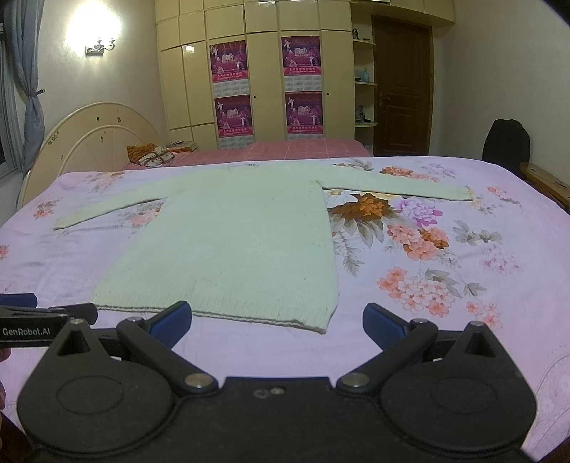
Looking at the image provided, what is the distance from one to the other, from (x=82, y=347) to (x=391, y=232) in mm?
447

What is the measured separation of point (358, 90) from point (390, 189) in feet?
8.712

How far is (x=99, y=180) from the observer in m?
0.749

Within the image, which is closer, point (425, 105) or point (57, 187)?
point (57, 187)

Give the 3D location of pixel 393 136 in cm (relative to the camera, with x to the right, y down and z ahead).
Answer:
(140.7, -132.3, 283.7)

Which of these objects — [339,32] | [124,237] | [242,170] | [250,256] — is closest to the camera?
[250,256]

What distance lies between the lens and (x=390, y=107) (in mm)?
2646

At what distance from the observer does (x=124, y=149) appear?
1771 millimetres

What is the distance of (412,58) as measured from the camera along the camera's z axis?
2.233 metres

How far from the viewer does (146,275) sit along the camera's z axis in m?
0.354

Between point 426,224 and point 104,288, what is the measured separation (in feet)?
1.792

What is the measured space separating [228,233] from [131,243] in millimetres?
186

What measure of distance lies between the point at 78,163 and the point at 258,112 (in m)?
1.793

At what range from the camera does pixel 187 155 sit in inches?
86.15

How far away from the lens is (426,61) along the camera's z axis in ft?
7.255

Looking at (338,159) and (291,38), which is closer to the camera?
(338,159)

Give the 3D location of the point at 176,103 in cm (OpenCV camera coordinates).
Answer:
(-110.1, -150.5, 240.1)

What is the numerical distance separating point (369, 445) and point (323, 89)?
276.8 cm

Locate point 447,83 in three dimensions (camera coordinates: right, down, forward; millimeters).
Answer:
(1907, -1816, 2124)

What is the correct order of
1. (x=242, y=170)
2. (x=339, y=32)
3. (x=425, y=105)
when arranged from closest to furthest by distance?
(x=242, y=170), (x=339, y=32), (x=425, y=105)

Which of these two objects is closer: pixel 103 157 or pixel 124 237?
pixel 124 237

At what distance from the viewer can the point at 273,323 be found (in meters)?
0.289

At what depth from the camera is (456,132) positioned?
87.79 inches
